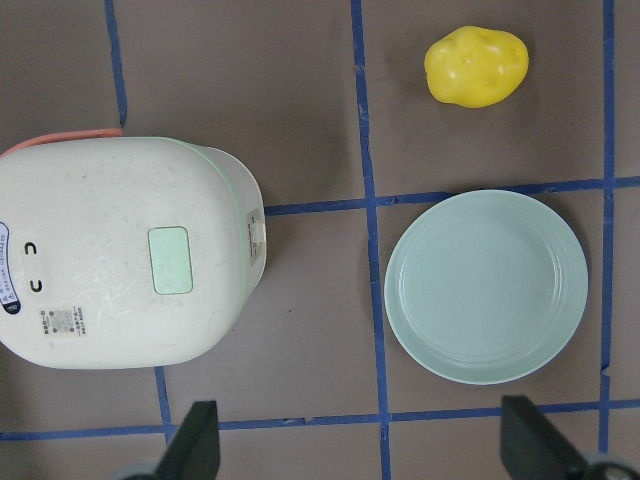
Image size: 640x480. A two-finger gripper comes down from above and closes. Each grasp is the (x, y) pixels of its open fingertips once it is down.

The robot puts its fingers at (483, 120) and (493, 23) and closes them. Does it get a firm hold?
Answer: Yes

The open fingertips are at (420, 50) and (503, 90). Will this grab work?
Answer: No

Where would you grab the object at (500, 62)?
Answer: [[462, 119], [479, 21]]

